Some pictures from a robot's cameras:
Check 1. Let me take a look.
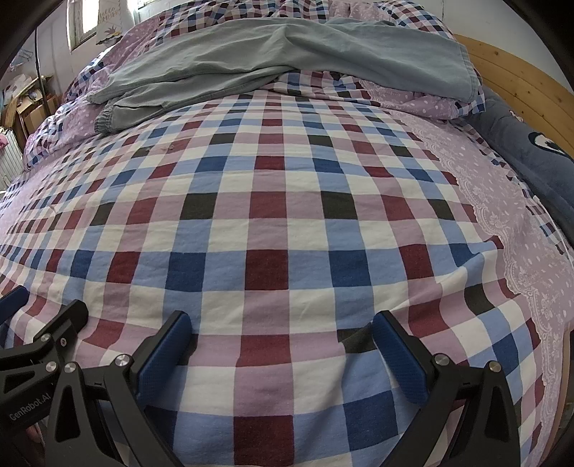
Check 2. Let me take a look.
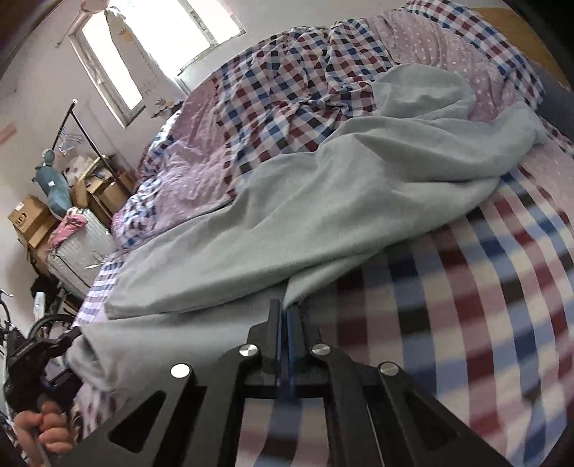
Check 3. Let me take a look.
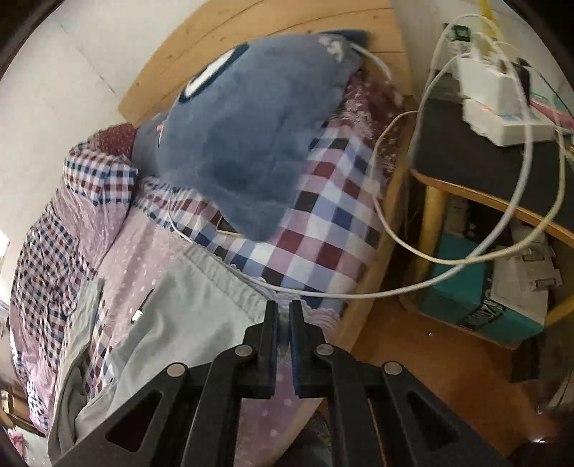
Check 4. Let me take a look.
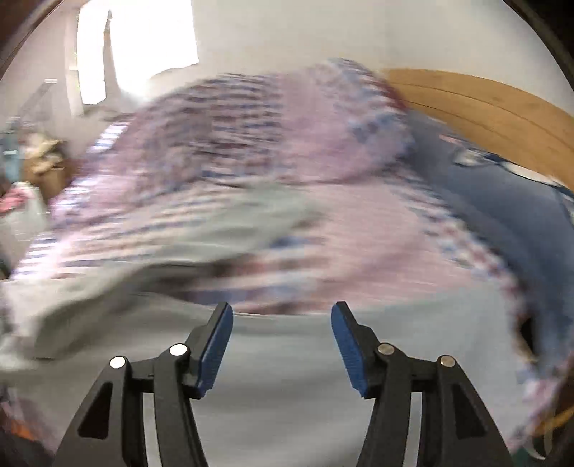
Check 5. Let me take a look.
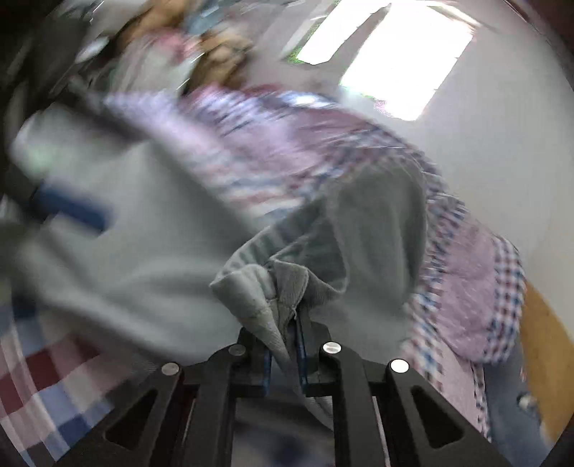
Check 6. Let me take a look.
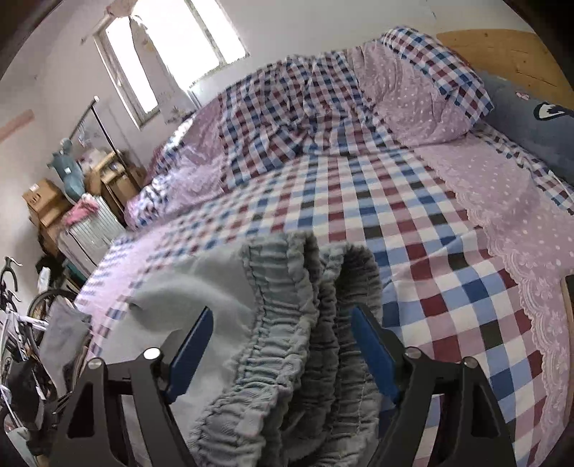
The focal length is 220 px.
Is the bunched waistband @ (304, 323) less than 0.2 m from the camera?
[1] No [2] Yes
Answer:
[2] Yes
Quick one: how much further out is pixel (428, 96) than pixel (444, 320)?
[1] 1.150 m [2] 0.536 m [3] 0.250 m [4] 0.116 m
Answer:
[3] 0.250 m
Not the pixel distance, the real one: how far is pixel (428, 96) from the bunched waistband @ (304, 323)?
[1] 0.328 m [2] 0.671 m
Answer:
[2] 0.671 m
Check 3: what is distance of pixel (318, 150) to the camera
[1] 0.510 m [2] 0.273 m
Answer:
[2] 0.273 m
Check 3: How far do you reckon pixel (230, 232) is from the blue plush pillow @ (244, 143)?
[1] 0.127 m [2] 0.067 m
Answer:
[1] 0.127 m
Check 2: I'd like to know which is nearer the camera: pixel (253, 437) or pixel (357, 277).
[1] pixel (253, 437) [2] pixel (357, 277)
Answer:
[1] pixel (253, 437)
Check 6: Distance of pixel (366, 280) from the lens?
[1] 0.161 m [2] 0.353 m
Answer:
[1] 0.161 m
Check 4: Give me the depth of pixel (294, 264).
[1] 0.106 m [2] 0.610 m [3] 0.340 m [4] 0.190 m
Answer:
[3] 0.340 m
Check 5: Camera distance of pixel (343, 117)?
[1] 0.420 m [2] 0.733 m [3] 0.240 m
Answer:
[2] 0.733 m
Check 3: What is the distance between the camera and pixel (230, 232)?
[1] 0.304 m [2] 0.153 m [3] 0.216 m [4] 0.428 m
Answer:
[1] 0.304 m
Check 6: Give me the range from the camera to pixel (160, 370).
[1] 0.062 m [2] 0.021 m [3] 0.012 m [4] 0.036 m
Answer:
[1] 0.062 m
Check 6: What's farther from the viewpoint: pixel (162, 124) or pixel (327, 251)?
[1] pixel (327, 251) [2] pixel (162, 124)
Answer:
[2] pixel (162, 124)
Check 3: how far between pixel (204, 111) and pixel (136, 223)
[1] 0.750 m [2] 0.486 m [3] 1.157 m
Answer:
[2] 0.486 m
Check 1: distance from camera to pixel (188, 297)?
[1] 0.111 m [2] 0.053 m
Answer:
[1] 0.111 m
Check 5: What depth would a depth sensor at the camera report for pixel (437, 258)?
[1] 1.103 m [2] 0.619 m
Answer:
[2] 0.619 m
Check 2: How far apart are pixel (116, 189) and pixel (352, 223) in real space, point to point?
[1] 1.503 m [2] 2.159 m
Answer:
[1] 1.503 m
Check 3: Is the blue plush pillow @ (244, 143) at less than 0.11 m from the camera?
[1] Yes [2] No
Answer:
[2] No
